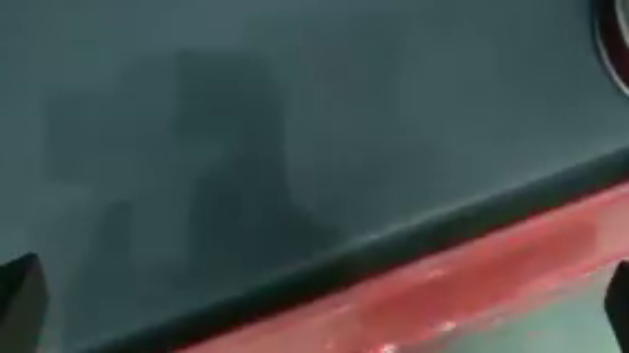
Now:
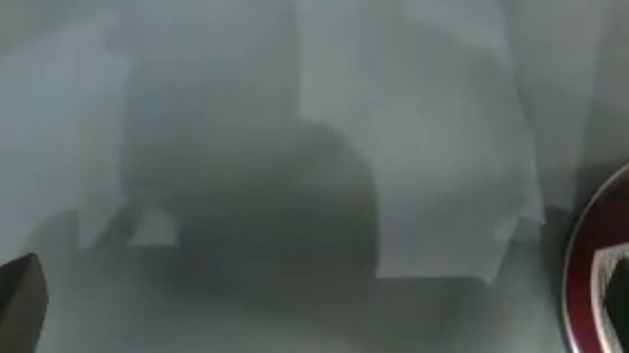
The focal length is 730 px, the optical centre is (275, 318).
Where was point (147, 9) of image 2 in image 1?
out of view
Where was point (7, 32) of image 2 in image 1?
out of view
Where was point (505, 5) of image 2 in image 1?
out of view
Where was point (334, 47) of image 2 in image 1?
out of view
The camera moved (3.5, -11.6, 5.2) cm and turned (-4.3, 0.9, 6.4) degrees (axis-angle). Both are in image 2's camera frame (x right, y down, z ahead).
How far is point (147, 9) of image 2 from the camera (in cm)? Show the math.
Same point in image 1: out of view, so can't triangulate
Depth by eye ≈ 16.0 cm
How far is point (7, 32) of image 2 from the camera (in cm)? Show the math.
Same point in image 1: out of view, so can't triangulate
Depth by eye ≈ 15.7 cm
